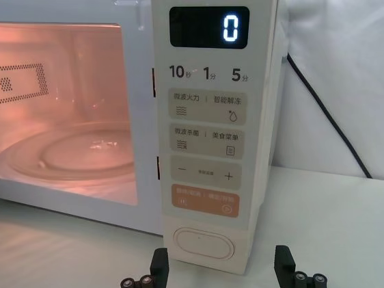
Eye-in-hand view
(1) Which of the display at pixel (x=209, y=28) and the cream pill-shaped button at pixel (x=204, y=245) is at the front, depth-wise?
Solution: The display.
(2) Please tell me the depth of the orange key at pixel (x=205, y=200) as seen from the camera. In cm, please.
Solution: 22.5 cm.
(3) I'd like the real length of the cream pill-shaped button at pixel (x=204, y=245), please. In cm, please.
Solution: 5.7 cm.
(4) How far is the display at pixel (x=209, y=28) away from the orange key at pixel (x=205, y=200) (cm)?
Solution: 12.8 cm.
